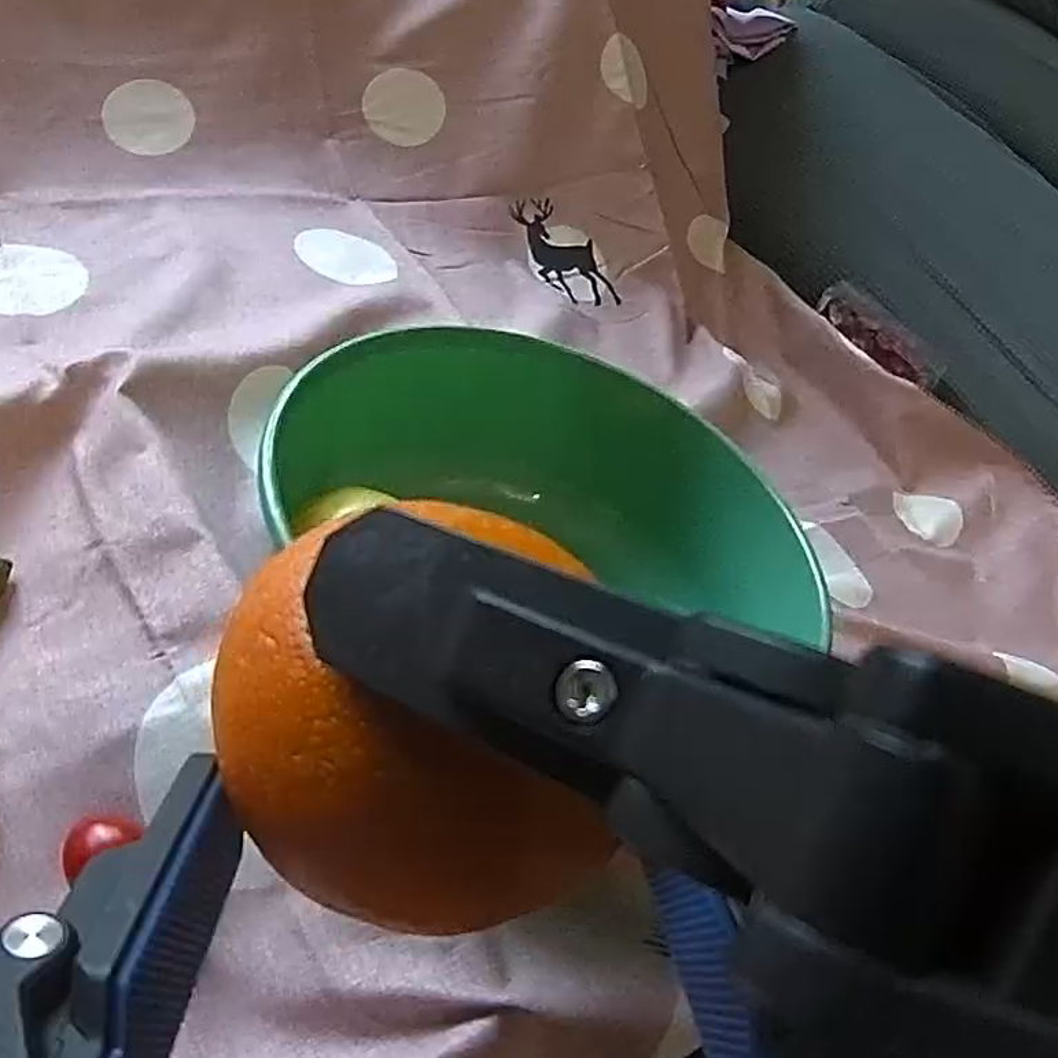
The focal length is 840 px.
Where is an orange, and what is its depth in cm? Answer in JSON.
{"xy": [376, 745], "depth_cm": 8.9}
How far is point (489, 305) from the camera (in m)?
0.53
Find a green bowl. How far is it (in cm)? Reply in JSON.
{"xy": [670, 541], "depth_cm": 35.9}
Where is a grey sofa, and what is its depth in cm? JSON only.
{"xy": [1001, 210], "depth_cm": 64.5}
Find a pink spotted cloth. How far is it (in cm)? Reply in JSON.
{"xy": [39, 184], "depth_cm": 43.4}
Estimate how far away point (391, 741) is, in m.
0.09
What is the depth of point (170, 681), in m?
0.24
